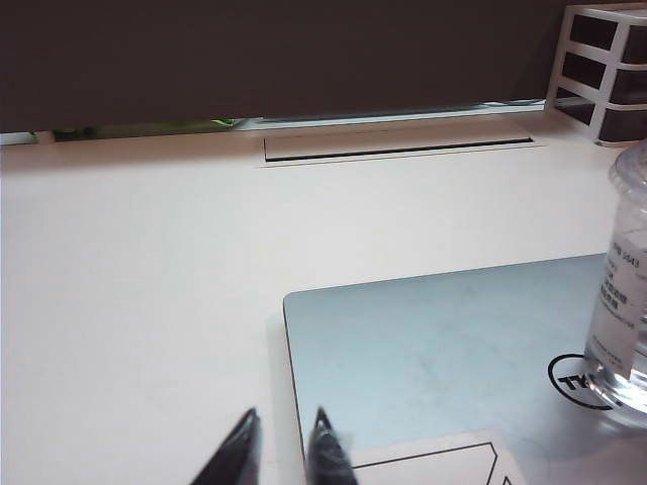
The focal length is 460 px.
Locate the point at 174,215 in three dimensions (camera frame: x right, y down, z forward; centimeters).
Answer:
(-16.0, -2.8, 46.7)

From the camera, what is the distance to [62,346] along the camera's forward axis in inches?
12.26

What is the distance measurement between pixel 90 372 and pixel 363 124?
534 mm

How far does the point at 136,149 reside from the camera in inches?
24.74

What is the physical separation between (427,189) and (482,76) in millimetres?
294

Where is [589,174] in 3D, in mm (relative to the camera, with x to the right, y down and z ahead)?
(303, -82, 542)

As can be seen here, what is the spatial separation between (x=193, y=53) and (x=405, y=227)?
39.3 cm

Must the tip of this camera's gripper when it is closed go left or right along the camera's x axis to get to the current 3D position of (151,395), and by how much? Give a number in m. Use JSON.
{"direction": "left", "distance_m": 0.099}

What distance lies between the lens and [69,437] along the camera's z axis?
0.827ft

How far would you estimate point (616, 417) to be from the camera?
0.236m

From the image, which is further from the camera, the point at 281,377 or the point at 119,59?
the point at 119,59

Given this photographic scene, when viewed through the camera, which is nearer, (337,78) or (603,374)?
(603,374)

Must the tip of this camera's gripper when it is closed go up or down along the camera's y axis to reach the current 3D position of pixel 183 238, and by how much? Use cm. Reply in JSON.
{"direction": "up", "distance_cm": 4.2}

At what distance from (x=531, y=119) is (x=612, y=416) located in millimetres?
582

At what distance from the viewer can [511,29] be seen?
2.180 feet

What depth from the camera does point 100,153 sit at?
619 millimetres

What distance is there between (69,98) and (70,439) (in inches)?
20.83

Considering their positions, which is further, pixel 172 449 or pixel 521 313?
pixel 521 313

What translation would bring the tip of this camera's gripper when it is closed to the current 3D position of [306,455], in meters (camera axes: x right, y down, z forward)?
(-0.003, 0.065, 0.130)

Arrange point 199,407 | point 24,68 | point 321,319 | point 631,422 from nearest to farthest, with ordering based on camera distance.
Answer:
point 631,422 → point 199,407 → point 321,319 → point 24,68

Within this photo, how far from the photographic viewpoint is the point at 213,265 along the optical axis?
0.391 metres

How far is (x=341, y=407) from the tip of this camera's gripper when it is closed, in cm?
15.7

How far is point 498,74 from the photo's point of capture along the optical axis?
2.298ft

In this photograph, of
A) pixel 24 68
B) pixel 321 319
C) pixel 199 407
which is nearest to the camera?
pixel 199 407

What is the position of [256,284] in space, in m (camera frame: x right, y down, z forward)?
(-0.061, 0.033, 0.368)

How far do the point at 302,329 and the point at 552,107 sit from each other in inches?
24.30

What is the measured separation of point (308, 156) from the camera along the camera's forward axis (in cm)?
60.4
